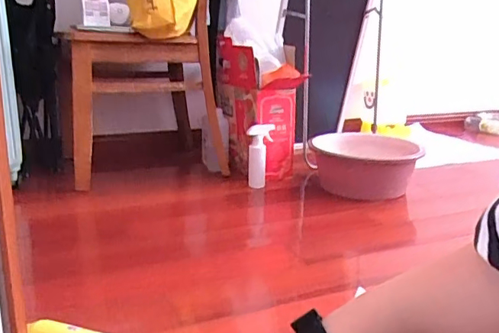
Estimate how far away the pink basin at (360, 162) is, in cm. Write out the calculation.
Endpoints: (309, 145), (424, 154)
Real span ≈ 34.4 cm
Span in the image = sqrt((424 - 309)^2 + (154 - 145)^2) = 115 px
Focal length ≈ 520 px
Distance from the camera = focal length * real span / span in the image = 520 * 34.4 / 115 = 155.5 cm
